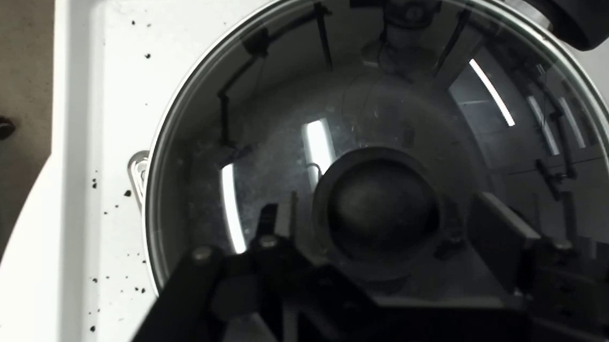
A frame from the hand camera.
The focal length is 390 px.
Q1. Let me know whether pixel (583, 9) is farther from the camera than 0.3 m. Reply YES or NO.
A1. NO

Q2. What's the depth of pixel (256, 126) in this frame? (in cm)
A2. roughly 24.8 cm

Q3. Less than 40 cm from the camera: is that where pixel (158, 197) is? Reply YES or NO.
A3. YES

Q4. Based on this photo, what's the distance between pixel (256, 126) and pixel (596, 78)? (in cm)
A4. roughly 25.9 cm

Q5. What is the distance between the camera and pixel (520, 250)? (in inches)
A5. roughly 5.0 in

